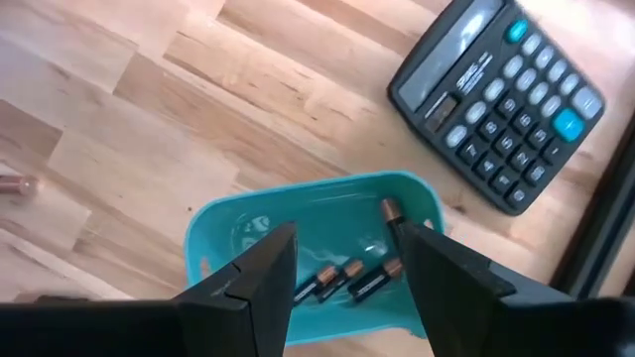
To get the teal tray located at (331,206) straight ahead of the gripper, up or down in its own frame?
For pointing at the teal tray located at (331,206), the required vertical shift in the gripper's own frame is down.
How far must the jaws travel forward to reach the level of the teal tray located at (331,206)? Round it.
13 cm in the pointing direction.
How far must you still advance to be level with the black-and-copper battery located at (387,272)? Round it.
Around 11 cm to go.
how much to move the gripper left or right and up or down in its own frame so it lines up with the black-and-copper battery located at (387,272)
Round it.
To line the gripper up with the black-and-copper battery located at (387,272) in its own frame, it should move 4 cm to the right and 10 cm down.
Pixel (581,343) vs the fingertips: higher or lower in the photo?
Pixel (581,343) is lower in the photo.
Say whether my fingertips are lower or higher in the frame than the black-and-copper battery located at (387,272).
The fingertips are higher in the frame.
